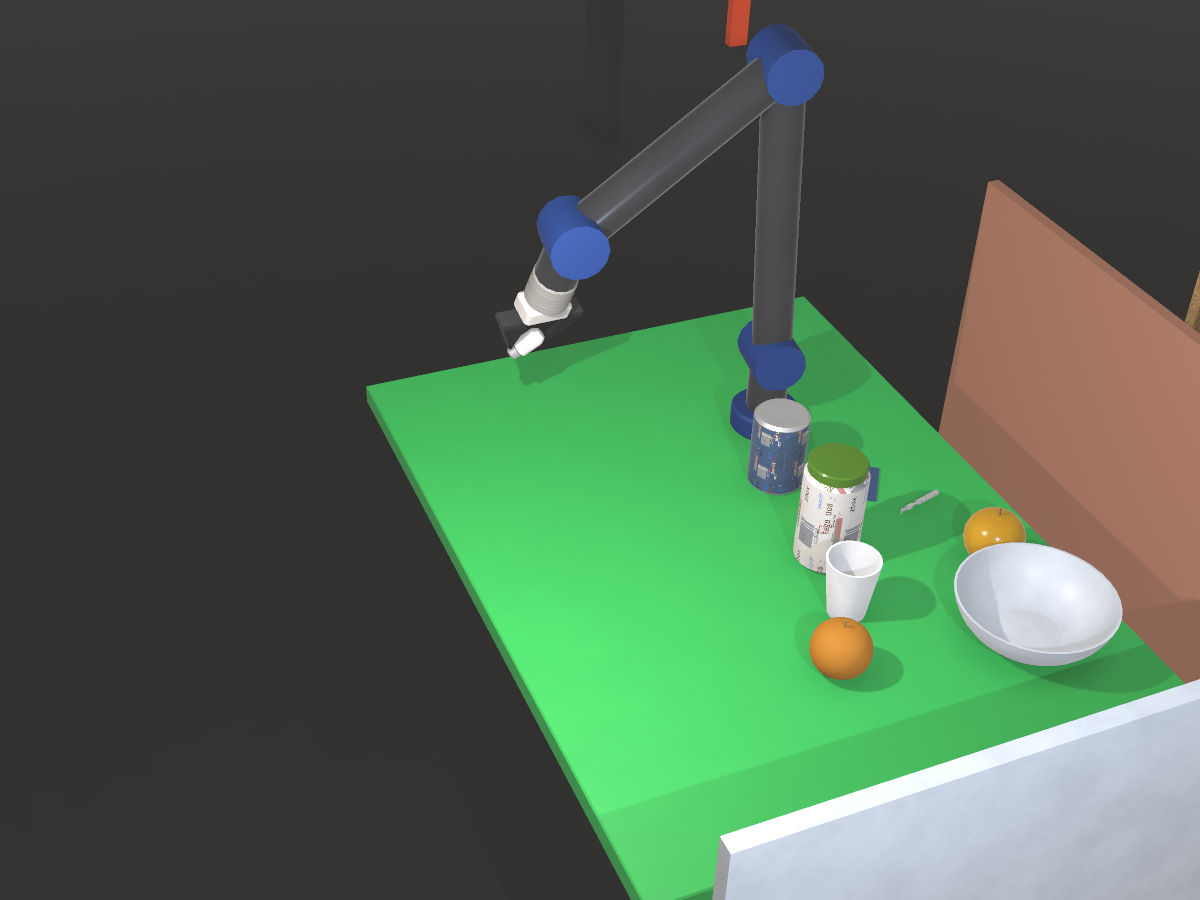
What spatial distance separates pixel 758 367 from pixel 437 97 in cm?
293.6

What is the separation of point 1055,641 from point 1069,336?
27.59 inches

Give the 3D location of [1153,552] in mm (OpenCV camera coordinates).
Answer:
(822, 152, 2370)

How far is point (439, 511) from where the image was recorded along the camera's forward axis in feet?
6.769

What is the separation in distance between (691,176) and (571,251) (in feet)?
8.741

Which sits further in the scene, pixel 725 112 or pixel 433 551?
pixel 433 551

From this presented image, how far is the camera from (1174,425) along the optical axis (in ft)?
7.436

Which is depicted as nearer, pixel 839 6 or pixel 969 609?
pixel 969 609

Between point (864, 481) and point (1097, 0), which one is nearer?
point (864, 481)

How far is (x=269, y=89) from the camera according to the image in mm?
4821

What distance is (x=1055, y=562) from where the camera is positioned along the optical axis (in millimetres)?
1949

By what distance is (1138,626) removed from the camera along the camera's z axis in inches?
96.08

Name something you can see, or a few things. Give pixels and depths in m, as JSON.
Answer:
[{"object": "can", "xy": [778, 446], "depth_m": 2.060}, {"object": "jar", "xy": [830, 502], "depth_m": 1.916}]

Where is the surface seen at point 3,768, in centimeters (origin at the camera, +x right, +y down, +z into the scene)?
(-99.6, 53.2, 266.4)

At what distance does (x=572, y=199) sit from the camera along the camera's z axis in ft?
6.225

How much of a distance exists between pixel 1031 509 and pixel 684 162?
3.498 feet

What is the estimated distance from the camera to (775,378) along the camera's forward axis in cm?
214.6

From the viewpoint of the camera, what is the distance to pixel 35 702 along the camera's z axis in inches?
109.68
